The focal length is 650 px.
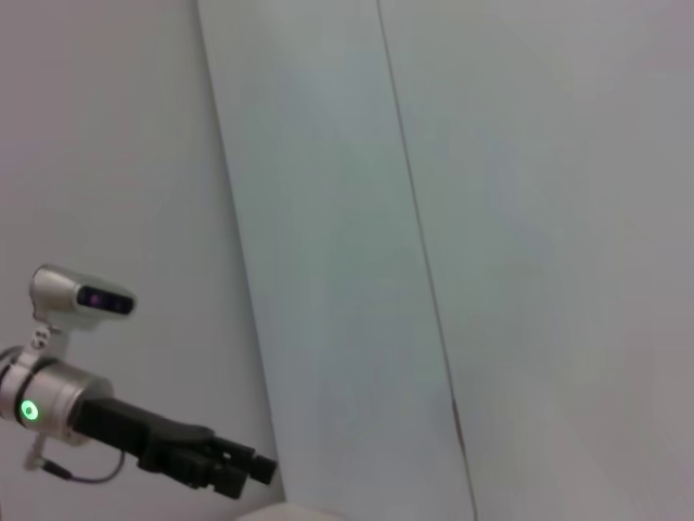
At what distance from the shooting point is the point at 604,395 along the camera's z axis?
0.456 meters

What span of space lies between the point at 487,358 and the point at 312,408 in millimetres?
327

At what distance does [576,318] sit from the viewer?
465 millimetres

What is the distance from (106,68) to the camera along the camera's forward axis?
0.889m

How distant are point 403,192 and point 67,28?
548 millimetres

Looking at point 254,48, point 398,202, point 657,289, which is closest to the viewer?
point 657,289

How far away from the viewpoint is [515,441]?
0.532 metres

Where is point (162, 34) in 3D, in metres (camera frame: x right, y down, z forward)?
(-0.272, -0.322, 0.935)

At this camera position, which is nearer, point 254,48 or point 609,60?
point 609,60

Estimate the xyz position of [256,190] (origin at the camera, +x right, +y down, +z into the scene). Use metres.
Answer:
(-0.128, -0.094, 0.858)

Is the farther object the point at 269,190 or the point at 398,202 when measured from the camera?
the point at 269,190

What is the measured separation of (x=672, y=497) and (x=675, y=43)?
28.0 cm

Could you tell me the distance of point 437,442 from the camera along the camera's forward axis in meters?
0.614

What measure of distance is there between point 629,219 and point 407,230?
225 mm

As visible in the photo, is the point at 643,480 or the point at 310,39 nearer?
the point at 643,480

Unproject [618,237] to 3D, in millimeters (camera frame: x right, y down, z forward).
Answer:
(171, -16, 429)

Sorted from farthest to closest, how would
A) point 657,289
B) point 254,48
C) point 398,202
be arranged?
point 254,48, point 398,202, point 657,289

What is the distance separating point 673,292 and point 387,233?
0.935 ft

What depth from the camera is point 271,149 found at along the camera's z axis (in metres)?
0.808

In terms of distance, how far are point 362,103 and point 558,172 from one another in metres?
0.242

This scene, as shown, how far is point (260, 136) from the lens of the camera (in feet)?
2.709

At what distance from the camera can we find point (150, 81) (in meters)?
0.922

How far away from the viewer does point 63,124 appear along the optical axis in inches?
33.69
